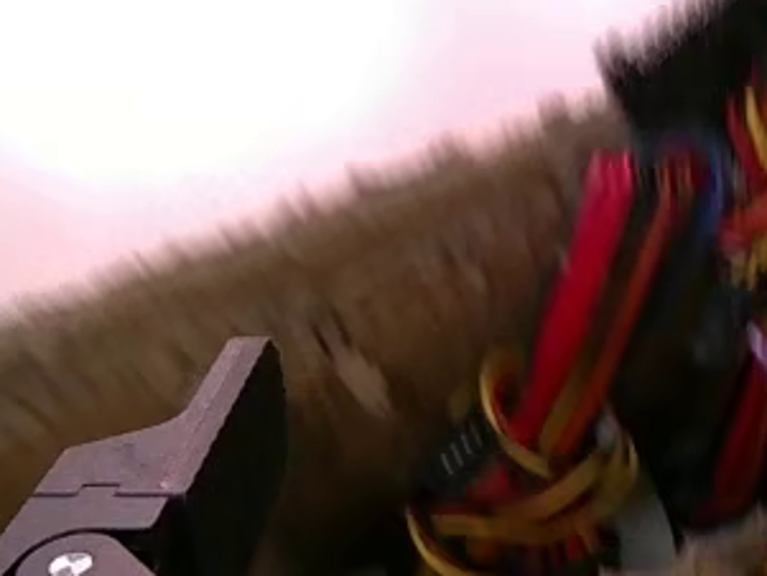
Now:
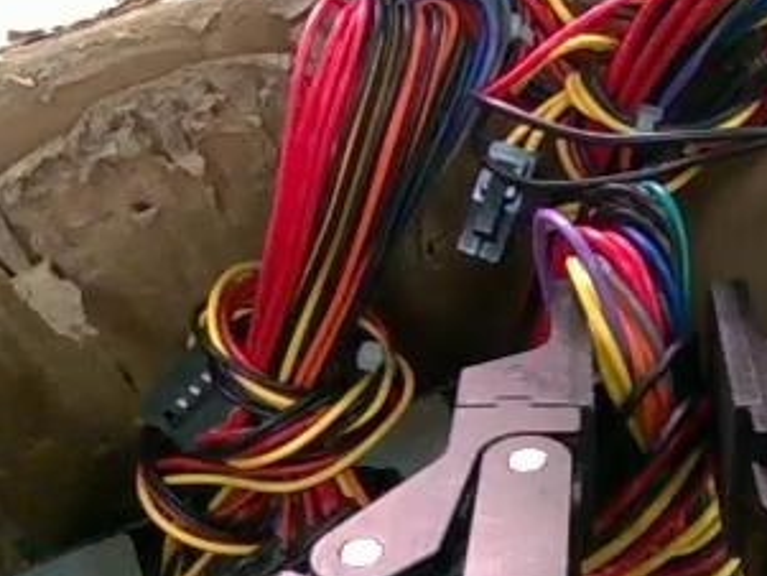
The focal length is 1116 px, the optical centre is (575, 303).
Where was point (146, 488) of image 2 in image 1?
[418, 533]
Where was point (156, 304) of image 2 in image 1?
[434, 387]
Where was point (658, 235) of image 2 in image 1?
out of view
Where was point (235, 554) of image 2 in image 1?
out of view
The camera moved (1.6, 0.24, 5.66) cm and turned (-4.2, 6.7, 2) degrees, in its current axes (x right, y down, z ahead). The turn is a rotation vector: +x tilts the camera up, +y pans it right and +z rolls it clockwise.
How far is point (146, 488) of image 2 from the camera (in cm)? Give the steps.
Match in image 1: (418, 533)
Lens distortion: small
With the camera's turn undone = (418, 533) rotated by (4.2, -6.7, -2) degrees = (292, 461)
Parallax in x = 292 − 146 = 146 px
Pixels from centre = 292 − 575 = -283 px
Depth = (focal length × move right − pixels from centre × move ahead) / parallax = (1116 × 1.6 − (-283) × 5.66) / 146 = (1785.6 − (-1601.78)) / 146 = 3387.38 / 146 = 23.2 cm
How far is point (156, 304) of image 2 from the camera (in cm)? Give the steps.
Match in image 1: (434, 387)
Lens distortion: small
With the camera's turn undone = (434, 387) rotated by (4.2, -6.7, -2) degrees = (301, 313)
Parallax in x = 301 − 156 = 145 px
Pixels from centre = 301 − 575 = -274 px
Depth = (focal length × move right − pixels from centre × move ahead) / parallax = (1116 × 1.6 − (-274) × 5.66) / 145 = (1785.6 − (-1550.84)) / 145 = 3336.44 / 145 = 23.0 cm
